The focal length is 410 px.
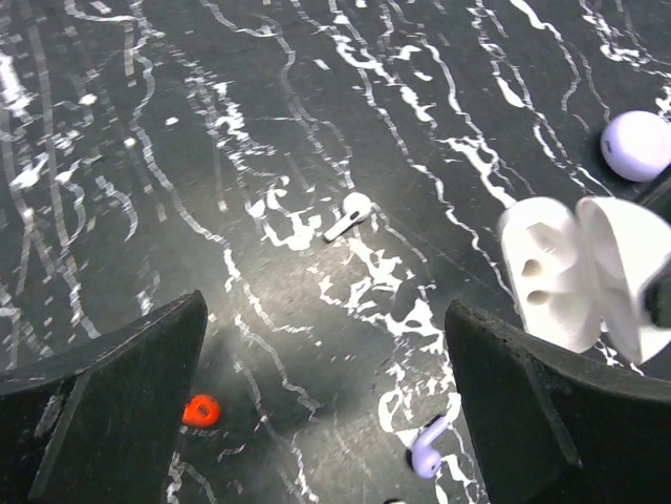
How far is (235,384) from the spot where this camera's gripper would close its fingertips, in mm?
93

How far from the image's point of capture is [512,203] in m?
0.265

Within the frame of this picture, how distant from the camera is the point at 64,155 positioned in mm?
227

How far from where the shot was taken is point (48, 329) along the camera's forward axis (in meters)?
0.206

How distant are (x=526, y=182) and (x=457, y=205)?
0.178ft

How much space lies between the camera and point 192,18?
26.0 cm

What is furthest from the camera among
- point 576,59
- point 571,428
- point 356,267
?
point 576,59

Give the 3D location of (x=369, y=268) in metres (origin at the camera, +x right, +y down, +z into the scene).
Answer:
(0.024, 0.008, 0.240)

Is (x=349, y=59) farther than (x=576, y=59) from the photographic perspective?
No

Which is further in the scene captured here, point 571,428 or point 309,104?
point 309,104

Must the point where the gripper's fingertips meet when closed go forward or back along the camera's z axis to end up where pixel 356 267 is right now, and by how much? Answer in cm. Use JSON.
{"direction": "forward", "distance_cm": 8.9}

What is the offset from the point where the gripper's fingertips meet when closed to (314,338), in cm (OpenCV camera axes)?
(-0.6, 2.7, 7.6)

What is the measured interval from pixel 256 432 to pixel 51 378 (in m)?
0.151

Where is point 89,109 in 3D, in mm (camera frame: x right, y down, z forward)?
(-138, -84, 235)

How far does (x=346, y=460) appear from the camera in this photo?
21.4cm

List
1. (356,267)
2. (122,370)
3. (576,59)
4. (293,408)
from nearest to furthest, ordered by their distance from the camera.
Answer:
(122,370)
(293,408)
(356,267)
(576,59)

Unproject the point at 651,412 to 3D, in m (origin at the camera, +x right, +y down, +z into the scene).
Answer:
(0.043, 0.021, 0.054)

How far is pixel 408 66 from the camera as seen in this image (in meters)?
0.277

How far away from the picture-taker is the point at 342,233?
24.2cm

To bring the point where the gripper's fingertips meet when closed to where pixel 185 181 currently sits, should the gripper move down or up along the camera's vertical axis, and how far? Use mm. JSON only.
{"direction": "up", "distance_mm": 61}

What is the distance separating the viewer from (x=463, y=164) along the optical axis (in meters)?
0.266

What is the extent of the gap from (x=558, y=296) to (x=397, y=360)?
0.403 feet

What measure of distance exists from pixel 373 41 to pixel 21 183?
0.231 meters

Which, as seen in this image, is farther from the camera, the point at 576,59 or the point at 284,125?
the point at 576,59

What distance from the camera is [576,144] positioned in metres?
0.284

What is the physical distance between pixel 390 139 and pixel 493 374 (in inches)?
7.40

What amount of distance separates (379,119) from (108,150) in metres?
0.163
